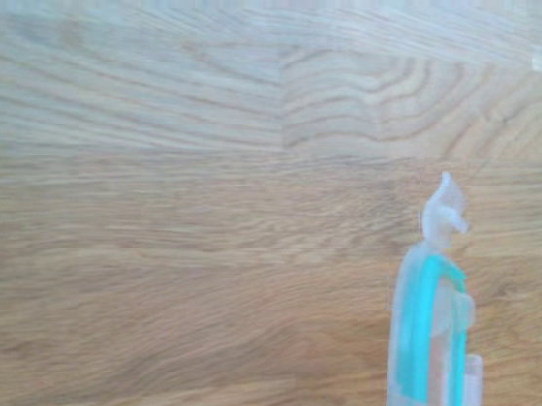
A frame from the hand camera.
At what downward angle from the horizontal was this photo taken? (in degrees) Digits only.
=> 67
